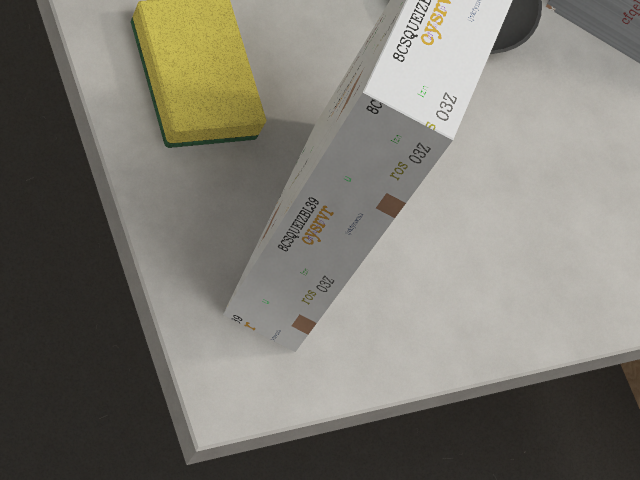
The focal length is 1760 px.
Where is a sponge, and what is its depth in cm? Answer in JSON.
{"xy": [197, 72], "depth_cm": 128.5}
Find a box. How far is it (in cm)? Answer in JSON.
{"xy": [365, 159], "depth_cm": 102.8}
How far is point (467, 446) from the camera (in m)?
2.33
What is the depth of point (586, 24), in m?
1.45
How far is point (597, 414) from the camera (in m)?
2.41
